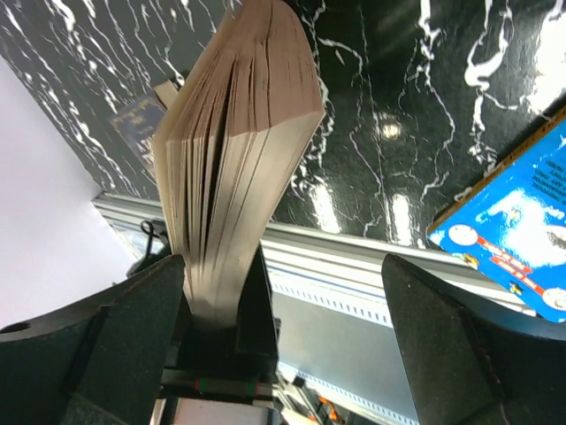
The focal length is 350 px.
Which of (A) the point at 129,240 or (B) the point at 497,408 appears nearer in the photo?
(B) the point at 497,408

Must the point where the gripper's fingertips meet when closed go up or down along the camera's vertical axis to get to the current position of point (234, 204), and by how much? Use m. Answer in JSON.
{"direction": "up", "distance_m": 0.024}

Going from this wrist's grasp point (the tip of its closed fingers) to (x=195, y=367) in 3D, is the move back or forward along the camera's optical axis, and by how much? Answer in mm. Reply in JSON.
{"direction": "forward", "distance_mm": 26}

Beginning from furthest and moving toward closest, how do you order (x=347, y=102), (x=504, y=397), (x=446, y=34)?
(x=347, y=102)
(x=446, y=34)
(x=504, y=397)

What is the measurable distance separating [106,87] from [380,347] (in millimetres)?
545

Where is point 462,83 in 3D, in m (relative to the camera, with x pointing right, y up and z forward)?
(0.121, 0.091, 0.236)

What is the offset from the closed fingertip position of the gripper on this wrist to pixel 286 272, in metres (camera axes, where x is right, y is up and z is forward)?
(0.001, -0.067, 0.384)

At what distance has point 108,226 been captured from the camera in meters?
0.81

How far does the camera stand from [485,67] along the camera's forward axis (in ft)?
0.73

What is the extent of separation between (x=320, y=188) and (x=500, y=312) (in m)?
0.30

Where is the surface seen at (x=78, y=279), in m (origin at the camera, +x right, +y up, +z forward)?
(-0.465, -0.141, 0.767)

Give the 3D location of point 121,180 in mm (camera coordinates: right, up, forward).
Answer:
(-294, 64, 615)

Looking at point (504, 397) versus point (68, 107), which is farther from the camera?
point (68, 107)

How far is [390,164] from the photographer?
0.31 m

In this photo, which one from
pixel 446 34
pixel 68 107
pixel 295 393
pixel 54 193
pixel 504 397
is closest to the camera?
pixel 504 397

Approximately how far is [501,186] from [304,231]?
9.42 inches

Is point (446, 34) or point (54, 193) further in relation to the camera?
point (54, 193)

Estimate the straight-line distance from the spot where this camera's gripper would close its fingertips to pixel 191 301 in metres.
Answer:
0.06

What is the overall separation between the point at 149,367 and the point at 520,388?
10.0cm

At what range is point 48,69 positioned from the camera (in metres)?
0.49

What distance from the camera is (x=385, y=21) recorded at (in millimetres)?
234

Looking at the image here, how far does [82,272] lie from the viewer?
0.77 meters

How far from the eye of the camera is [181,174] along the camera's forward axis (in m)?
0.13

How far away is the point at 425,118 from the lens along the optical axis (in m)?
0.27

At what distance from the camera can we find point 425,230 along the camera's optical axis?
0.34 meters

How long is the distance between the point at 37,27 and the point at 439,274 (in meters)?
0.58

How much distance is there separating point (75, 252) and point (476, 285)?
2.531ft
